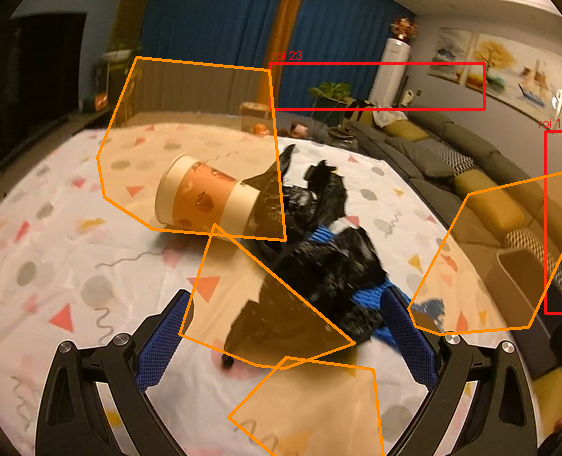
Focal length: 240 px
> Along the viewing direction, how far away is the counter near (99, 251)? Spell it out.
Seven inches.
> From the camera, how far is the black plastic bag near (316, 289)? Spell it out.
Five inches.
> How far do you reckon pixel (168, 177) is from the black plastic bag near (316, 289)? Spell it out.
Six inches.
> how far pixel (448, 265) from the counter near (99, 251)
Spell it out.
Sixteen inches.
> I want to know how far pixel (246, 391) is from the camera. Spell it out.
Five inches.
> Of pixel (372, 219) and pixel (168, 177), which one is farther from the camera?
Pixel (372, 219).
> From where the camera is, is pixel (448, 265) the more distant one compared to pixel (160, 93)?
Nope.
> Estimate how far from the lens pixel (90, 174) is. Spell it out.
Ten inches.
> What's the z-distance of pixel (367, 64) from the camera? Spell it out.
Ninety-seven inches.
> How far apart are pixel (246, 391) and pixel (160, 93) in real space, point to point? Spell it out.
One hundred twenty-nine inches.
